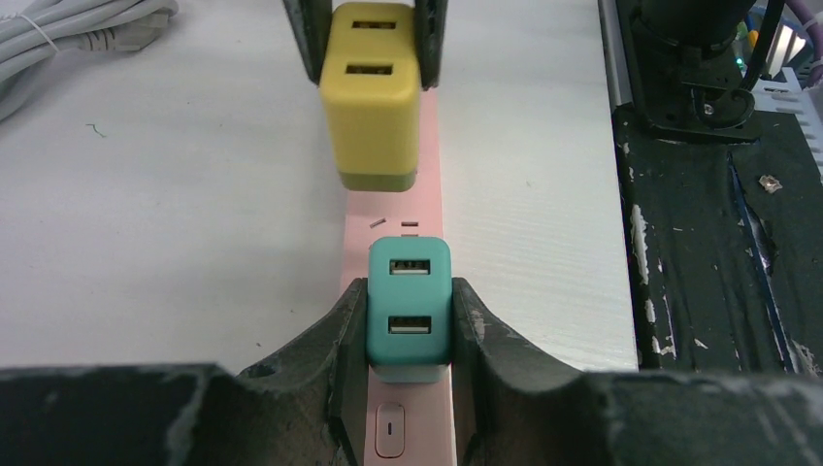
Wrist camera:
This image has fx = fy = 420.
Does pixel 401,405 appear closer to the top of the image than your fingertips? No.
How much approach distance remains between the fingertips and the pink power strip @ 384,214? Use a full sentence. The fingertips would draw even with the pink power strip @ 384,214 after a forward move of 0.049 metres.
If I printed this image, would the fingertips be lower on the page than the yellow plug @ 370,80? Yes.
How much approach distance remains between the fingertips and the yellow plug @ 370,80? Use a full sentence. The fingertips would draw even with the yellow plug @ 370,80 after a forward move of 0.018 metres.
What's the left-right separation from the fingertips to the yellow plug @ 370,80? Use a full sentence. The lateral shift required before the jaws line up with the yellow plug @ 370,80 is 0.010 metres to the left.
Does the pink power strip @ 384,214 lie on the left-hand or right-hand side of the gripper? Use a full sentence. To center on the pink power strip @ 384,214, the arm must translate left.
